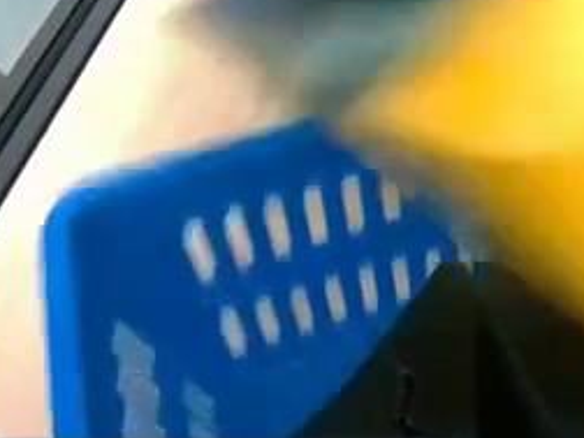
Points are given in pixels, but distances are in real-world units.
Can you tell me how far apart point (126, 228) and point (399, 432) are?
0.224 ft

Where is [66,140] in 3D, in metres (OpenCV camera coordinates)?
(-0.059, -0.022, 0.211)

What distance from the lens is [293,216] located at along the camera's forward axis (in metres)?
0.134

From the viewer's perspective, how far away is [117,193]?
116 millimetres

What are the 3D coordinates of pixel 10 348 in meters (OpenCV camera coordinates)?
(-0.060, 0.028, 0.177)

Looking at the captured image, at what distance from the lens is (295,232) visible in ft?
0.445

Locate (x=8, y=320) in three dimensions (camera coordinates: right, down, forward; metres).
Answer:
(-0.062, 0.022, 0.182)

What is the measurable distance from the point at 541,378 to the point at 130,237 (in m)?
0.070

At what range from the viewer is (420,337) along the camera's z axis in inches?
3.12

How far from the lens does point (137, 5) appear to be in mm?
240

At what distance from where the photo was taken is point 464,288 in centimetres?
9.3

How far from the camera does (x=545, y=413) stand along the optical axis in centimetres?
6.5

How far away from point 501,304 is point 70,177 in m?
0.143

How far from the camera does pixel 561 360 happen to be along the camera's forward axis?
7.2 cm

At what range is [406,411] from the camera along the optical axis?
6.4 centimetres
